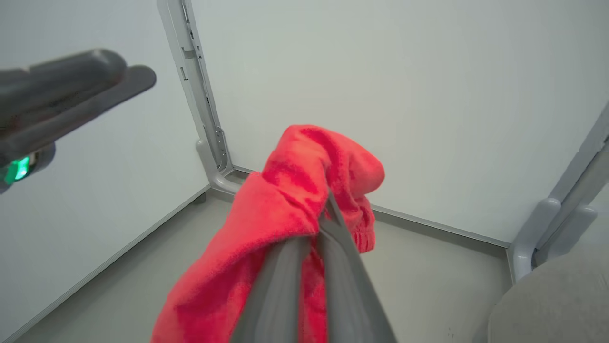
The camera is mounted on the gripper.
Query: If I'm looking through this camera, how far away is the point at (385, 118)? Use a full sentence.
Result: Looking through the camera, the point at (385, 118) is about 57.1 cm away.
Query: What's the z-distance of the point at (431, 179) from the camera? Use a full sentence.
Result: From the viewpoint of this photo, the point at (431, 179) is 59.4 cm away.
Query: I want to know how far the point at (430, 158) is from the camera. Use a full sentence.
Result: The estimated depth of the point at (430, 158) from the camera is 56.9 cm.
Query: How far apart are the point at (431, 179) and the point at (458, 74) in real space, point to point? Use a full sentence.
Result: The estimated distance from the point at (458, 74) to the point at (431, 179) is 25.5 cm.
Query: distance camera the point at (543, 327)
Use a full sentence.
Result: The point at (543, 327) has a depth from the camera of 27.1 cm.
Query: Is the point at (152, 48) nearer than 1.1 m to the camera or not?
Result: Yes.
